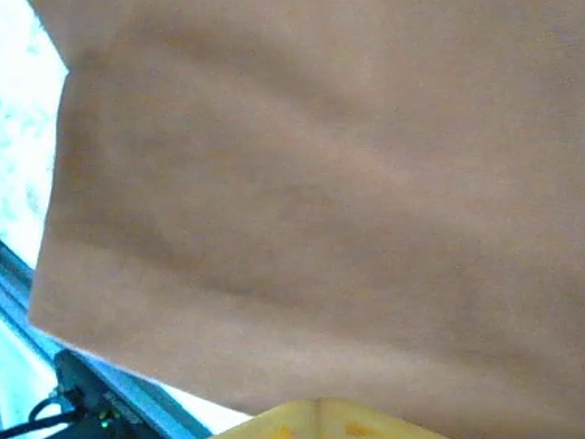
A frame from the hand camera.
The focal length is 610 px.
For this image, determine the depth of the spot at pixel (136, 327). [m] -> Approximately 0.214 m
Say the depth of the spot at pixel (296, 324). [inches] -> Approximately 7.2 in
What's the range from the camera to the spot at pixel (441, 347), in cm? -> Approximately 16.0 cm
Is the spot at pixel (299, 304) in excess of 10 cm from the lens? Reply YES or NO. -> YES
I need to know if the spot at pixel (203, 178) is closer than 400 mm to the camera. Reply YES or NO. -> YES
